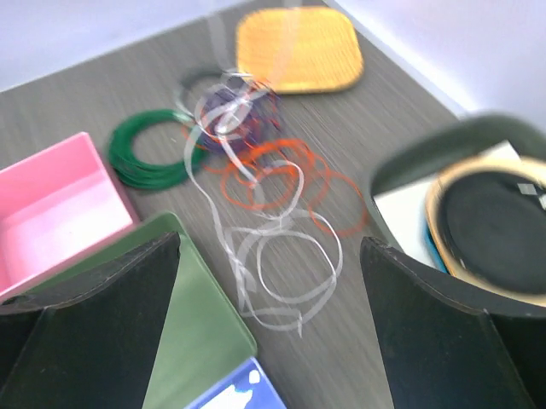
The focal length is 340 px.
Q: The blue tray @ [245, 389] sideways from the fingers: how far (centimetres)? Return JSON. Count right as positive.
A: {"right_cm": -2.6}
